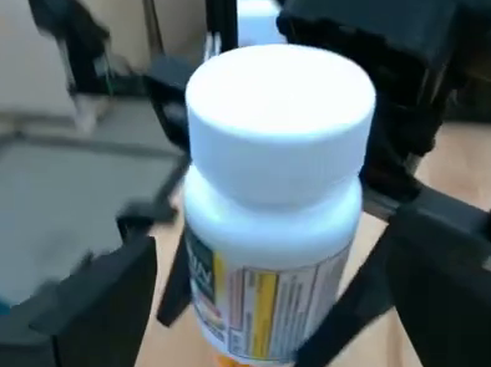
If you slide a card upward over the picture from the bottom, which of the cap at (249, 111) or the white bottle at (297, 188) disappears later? The cap.
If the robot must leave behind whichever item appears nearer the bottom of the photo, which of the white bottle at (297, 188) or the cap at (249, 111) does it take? The cap.
